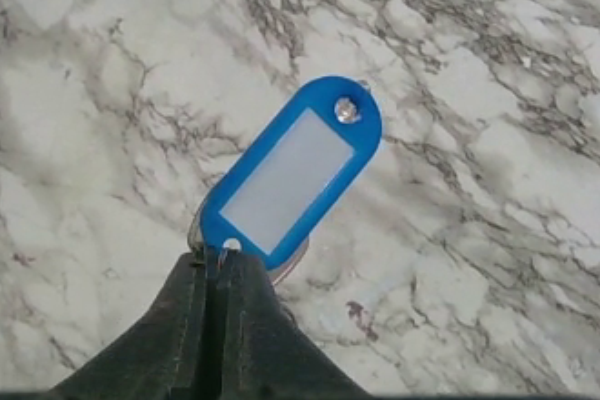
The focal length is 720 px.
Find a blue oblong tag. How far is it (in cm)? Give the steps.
Location: (310, 155)
Edge pixels: (236, 240), (366, 90)
Span in the image = √((366 - 236)² + (240 - 90)²) = 198 px
Real span ≈ 4.3 cm
Depth = focal length · real span / span in the image = 720 · 4.3 / 198 = 15.6 cm
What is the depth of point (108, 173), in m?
0.449
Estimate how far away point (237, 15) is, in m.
0.498
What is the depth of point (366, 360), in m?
0.374
